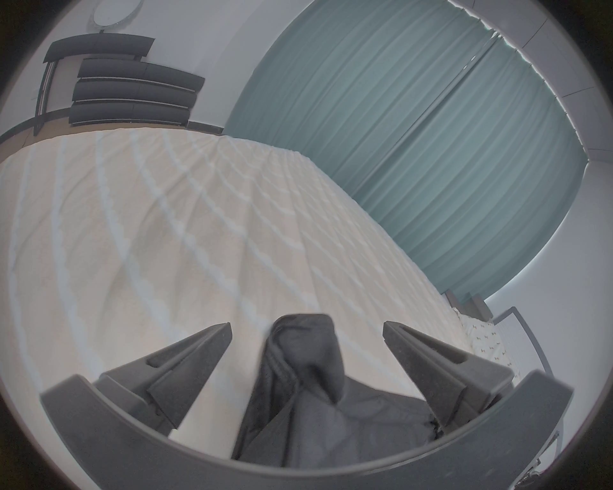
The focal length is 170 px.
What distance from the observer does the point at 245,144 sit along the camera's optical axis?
1.674ft

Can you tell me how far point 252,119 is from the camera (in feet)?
4.798

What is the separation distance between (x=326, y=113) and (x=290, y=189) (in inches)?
47.90

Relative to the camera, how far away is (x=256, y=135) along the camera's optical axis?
1.515 m

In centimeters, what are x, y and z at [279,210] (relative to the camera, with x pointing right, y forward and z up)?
(-5.7, 35.0, 7.4)

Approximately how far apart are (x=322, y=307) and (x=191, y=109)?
210.7 cm

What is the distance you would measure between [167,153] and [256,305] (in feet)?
1.115

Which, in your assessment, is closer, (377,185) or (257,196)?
(257,196)

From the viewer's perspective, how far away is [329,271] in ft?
1.039

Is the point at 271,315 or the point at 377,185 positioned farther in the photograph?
the point at 377,185

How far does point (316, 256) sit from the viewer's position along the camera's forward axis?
322 millimetres

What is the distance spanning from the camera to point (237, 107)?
4.818ft

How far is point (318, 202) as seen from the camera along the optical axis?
21.68 inches

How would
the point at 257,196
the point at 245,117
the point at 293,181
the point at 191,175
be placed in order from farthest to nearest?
the point at 245,117, the point at 293,181, the point at 257,196, the point at 191,175

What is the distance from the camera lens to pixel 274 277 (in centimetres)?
22.3

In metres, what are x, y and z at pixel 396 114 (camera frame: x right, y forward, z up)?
(0.696, 0.966, 1.009)

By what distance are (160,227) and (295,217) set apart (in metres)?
0.264

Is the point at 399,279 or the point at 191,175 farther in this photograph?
the point at 399,279

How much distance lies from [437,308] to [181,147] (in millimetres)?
1144

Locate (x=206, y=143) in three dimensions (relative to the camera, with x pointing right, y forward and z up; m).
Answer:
(-0.264, 0.355, 0.270)

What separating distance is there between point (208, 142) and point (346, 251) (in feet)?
1.557

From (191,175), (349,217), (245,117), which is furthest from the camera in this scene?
(245,117)

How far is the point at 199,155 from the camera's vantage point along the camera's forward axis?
0.305 meters
